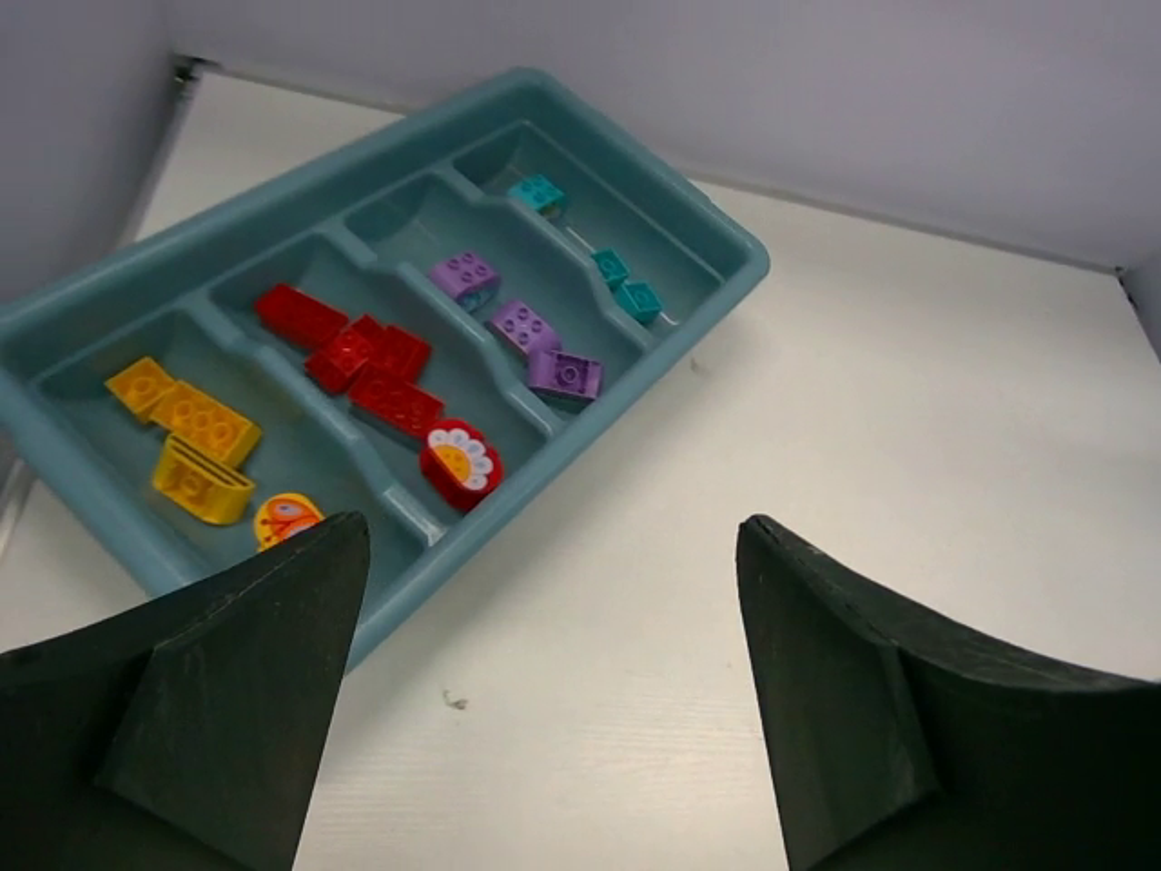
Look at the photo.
Measured along the camera's axes, the move that sends the purple brick near (x=517, y=325) to where the tray near (x=352, y=227) is comes to 13.2 centimeters left, 7.7 centimeters up and 1.3 centimeters back.
Since the red lego near (x=292, y=316) won't move, the purple brick near (x=517, y=325) must go to the left in the image to meet it.
